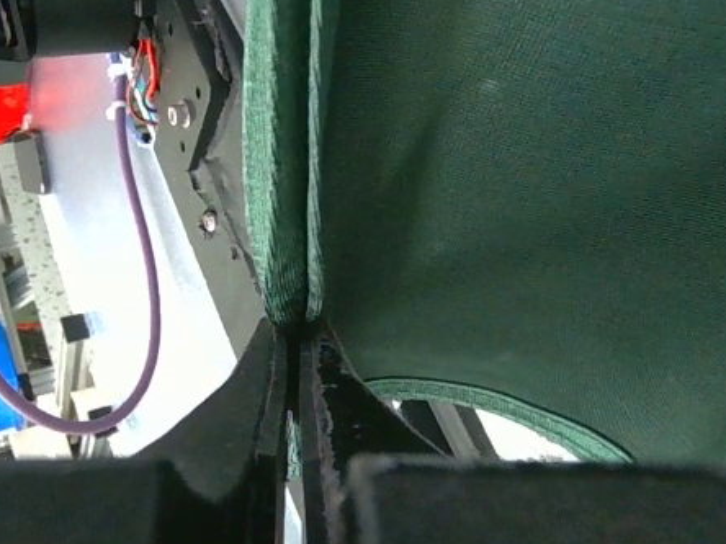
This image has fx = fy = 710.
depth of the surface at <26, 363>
202.0 centimeters

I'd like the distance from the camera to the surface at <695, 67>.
11.8 centimeters

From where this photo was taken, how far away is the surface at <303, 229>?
12.3 centimeters

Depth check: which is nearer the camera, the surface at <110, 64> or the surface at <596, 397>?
The surface at <596, 397>

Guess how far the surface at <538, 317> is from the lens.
15.5 centimeters

